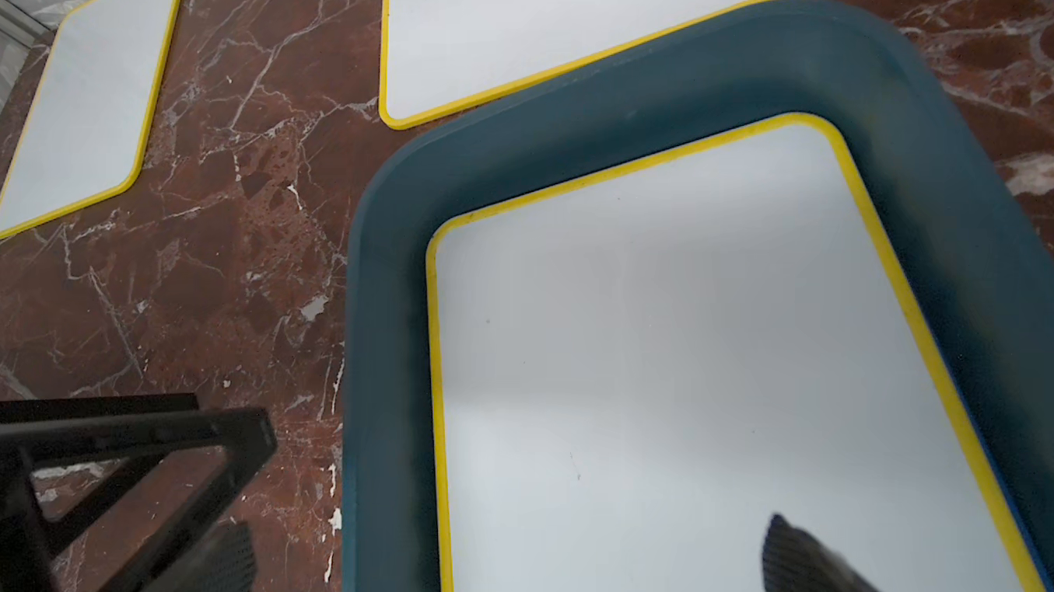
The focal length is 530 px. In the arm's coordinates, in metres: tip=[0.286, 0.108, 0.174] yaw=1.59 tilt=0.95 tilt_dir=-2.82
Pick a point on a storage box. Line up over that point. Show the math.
Storage box: at (583, 87)
Where the gripper would land: (638, 527)
Offset right in the picture ≈ -0.003 m
Offset up in the picture ≈ 0.178 m
Picture right, in the arm's axes = (cos(yaw), sin(yaw)) = (cos(1.59), sin(1.59)) = (-0.019, 1.000)
Picture up, in the arm's axes = (-sin(yaw), cos(yaw)) = (-1.000, -0.019)
Move = offset right × picture right + offset up × picture up = -0.003 × (-0.019, 1.000) + 0.178 × (-1.000, -0.019) = (-0.178, -0.006) m
Goal = tip + move = (0.286, 0.108) + (-0.178, -0.006) = (0.108, 0.102) m
Distance to move = √((-0.178)² + (-0.006)²) = 0.178 m
Lined up before the move (within 0.02 m)? 0.178 ≥ 0.02, so no
